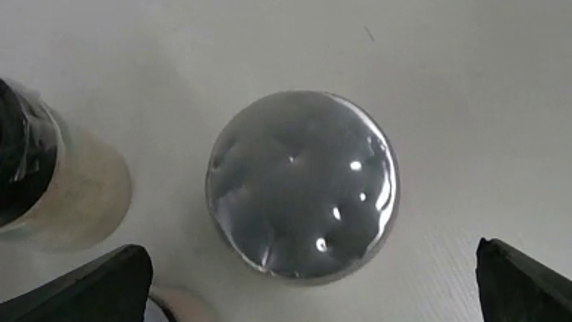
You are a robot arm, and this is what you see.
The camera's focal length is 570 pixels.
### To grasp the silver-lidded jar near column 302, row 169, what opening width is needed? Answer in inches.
2.2 in, roughly.

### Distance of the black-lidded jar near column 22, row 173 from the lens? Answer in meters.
0.210 m, roughly.

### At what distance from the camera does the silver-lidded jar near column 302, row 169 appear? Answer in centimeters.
It's about 16.5 cm away.

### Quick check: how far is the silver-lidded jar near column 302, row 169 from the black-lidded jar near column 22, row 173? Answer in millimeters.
Best guess: 116 mm.

